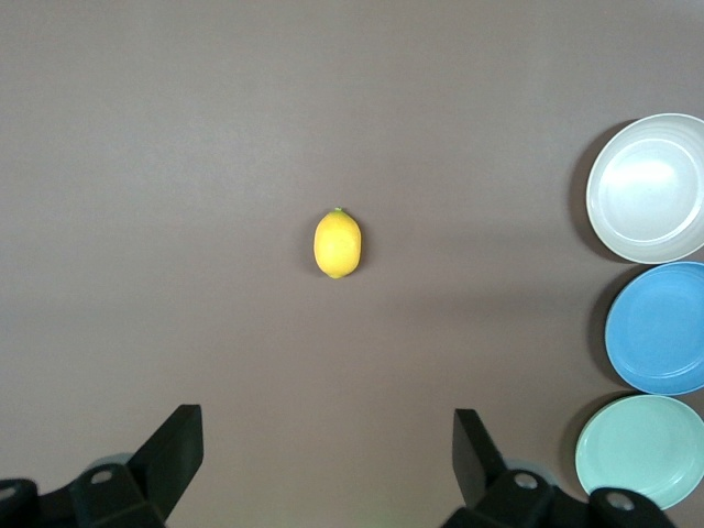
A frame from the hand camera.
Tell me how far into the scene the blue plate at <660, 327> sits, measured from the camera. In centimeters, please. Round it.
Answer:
62
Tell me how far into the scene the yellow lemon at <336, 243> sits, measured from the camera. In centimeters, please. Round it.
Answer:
54
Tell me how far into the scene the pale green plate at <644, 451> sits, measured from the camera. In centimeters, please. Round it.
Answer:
64
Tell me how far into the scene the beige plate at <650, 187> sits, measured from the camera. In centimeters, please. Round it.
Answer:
58
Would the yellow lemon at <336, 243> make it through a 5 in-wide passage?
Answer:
Yep
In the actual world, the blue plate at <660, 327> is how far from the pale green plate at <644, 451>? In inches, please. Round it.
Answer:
8
